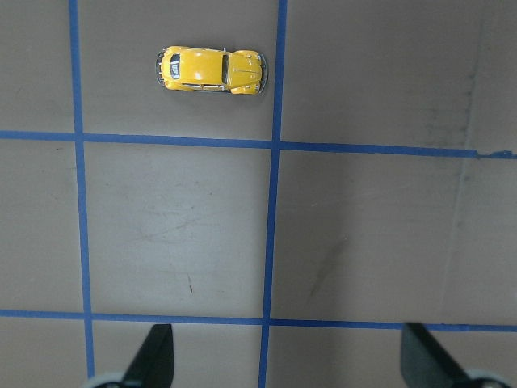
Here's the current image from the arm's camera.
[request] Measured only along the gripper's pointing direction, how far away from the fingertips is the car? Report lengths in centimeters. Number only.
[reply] 26.5
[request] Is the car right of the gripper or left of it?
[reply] left
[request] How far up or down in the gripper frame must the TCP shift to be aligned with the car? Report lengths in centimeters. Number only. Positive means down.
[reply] -16.8
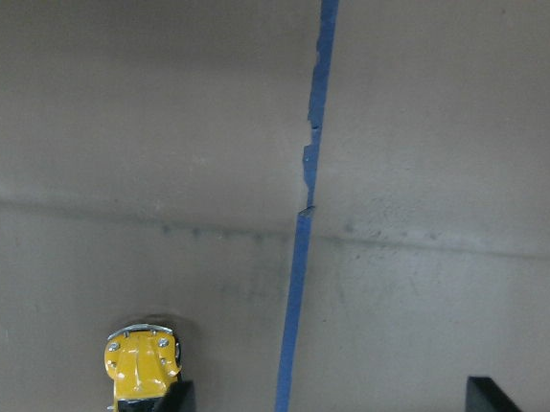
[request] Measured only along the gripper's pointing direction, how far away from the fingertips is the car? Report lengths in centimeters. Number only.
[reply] 13.2
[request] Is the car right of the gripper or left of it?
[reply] left
